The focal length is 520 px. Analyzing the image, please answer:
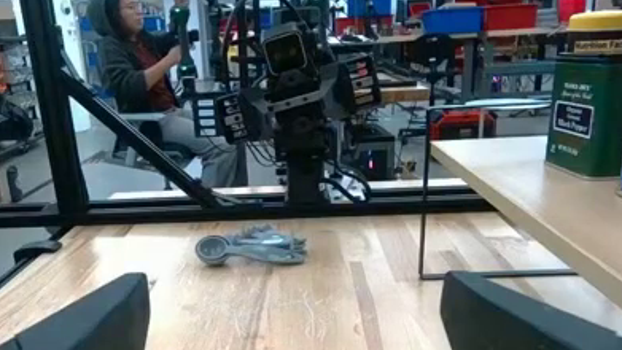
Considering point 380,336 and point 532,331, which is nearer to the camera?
point 532,331

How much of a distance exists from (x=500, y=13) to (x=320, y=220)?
4.096 meters

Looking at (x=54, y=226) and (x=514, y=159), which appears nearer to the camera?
(x=514, y=159)

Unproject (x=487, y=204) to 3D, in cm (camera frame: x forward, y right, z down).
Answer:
(75.9, 24.5, 4.3)

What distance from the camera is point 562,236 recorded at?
26.8 cm

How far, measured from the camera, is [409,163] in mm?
3561

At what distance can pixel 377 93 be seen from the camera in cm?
59.1

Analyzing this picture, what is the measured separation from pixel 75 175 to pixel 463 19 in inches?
158.71

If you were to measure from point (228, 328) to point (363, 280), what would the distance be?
16.1cm

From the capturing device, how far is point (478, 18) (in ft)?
14.033

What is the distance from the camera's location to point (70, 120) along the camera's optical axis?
2.365 feet

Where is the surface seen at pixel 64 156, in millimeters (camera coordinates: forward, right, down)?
(729, -362, -28)

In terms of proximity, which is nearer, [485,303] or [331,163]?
[485,303]

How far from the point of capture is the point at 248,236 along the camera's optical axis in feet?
2.183

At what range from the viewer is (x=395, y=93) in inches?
104.90

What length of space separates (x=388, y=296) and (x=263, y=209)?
29.0 centimetres

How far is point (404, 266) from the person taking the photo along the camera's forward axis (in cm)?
58.6

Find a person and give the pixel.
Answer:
[124,42]
